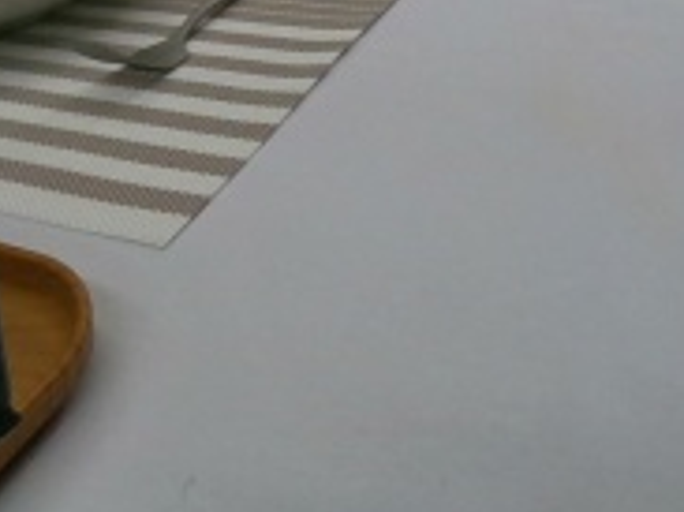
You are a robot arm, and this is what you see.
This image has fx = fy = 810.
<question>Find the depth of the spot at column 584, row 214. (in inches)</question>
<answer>8.9 inches</answer>
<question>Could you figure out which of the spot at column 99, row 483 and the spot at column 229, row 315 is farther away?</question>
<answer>The spot at column 229, row 315</answer>
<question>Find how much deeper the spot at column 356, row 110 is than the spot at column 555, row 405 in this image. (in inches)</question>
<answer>4.4 inches</answer>
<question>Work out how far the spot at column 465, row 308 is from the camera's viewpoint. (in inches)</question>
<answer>7.9 inches</answer>
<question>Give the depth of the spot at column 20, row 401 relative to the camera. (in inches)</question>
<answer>7.2 inches</answer>
